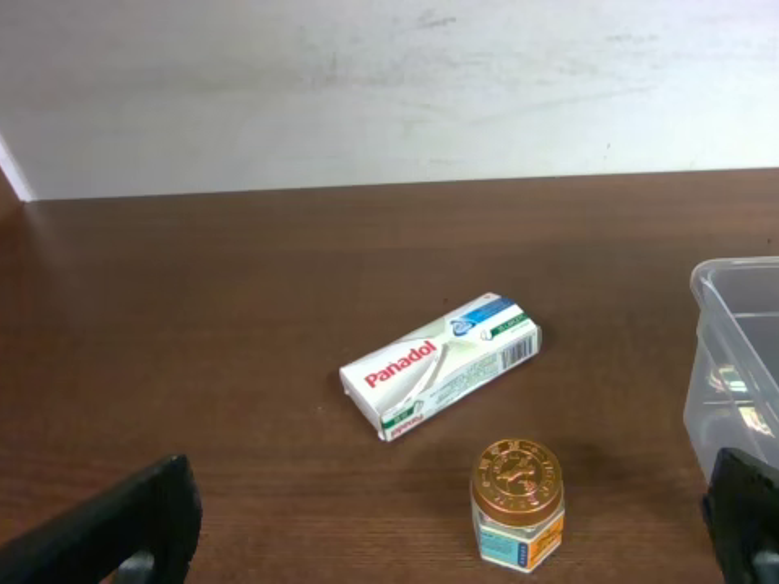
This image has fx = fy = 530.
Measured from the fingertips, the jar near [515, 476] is 0.139 meters away.
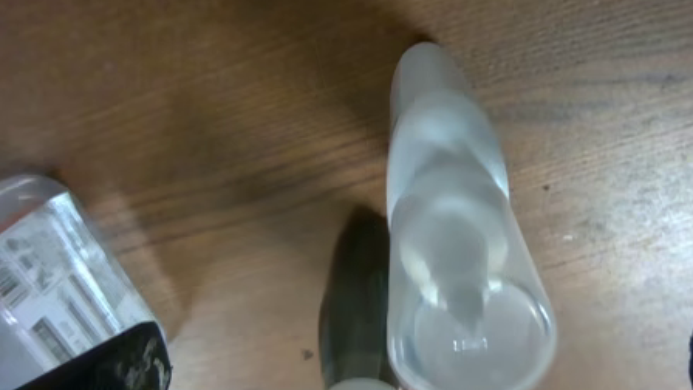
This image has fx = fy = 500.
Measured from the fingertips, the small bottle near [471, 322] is 0.015 meters away.
